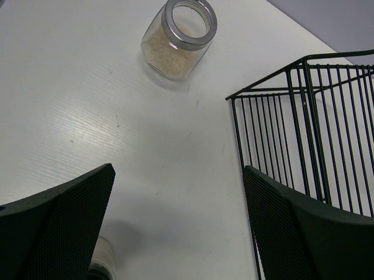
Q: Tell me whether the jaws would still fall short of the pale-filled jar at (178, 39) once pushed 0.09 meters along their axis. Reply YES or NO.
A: YES
